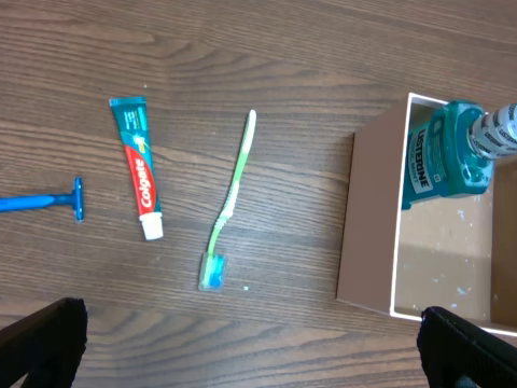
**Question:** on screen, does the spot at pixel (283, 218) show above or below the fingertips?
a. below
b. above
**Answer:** b

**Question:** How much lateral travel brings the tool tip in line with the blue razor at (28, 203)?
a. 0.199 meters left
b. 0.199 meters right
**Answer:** a

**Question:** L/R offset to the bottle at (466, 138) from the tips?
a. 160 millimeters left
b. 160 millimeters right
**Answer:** b

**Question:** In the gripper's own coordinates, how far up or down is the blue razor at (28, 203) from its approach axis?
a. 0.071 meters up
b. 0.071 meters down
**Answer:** b

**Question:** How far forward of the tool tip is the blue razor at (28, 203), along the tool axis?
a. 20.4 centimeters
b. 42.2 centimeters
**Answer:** a

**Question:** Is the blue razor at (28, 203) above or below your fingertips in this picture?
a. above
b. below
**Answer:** a

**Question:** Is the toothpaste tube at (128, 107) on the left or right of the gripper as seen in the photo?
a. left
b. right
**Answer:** a

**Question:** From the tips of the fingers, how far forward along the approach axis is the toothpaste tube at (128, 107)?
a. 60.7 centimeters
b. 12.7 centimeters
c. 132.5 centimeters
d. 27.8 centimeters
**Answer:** d

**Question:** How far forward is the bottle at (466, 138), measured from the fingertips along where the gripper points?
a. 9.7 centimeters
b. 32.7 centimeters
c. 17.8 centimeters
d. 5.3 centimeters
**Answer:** c

